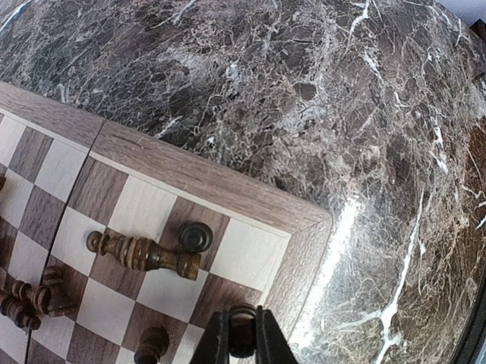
The pawn near <153, 348> is positioned to the gripper's left.
